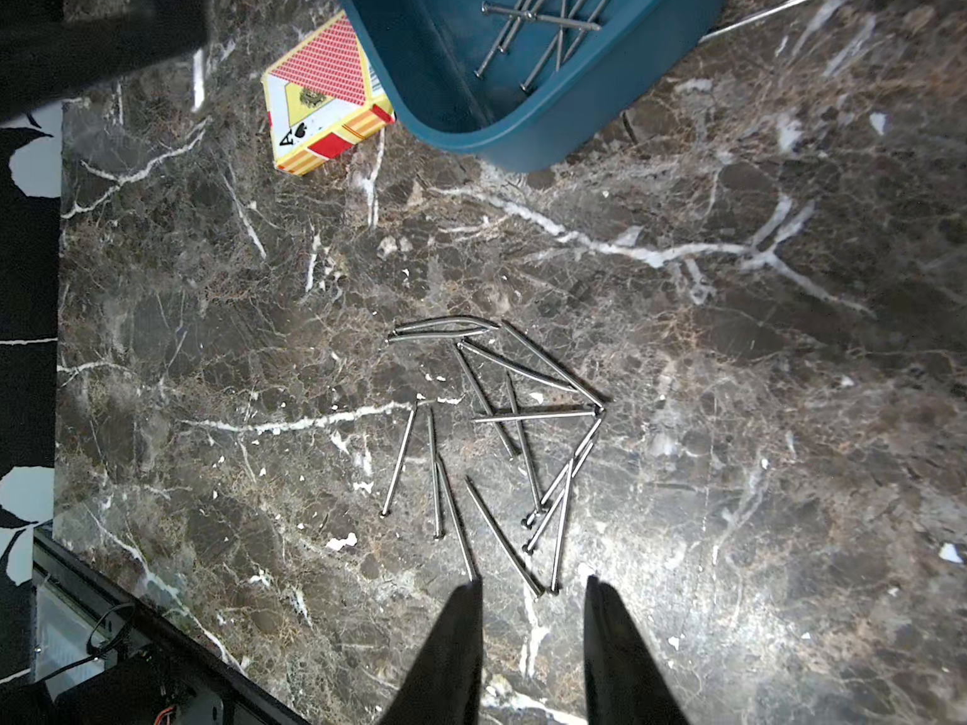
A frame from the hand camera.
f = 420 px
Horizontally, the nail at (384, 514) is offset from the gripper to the left.
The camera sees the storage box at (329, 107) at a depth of 26.7 cm.
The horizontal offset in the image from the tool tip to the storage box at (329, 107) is 12.8 cm left.
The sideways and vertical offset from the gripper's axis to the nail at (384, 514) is 9.6 cm left and 12.3 cm down.
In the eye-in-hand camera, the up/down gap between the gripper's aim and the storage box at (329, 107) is 10.1 cm up.
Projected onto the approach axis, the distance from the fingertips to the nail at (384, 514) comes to 14.4 cm.
